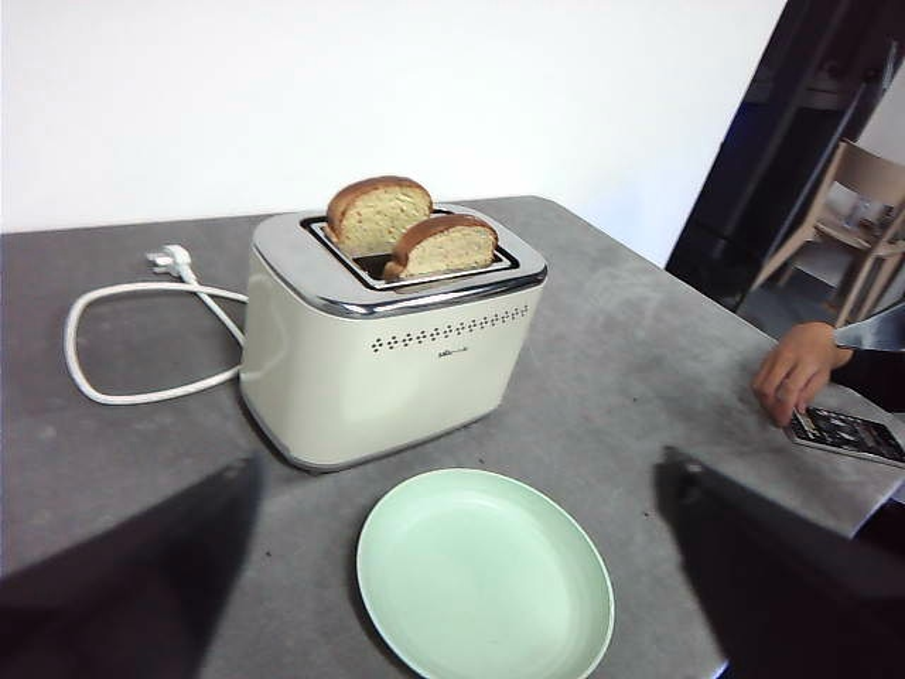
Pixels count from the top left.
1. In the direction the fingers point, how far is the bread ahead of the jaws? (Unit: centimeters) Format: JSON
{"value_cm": 43.0}
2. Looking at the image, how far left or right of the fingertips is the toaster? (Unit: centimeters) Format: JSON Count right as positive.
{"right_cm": -5.9}
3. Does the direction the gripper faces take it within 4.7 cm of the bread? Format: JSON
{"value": false}
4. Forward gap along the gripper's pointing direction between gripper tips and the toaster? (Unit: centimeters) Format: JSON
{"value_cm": 33.3}
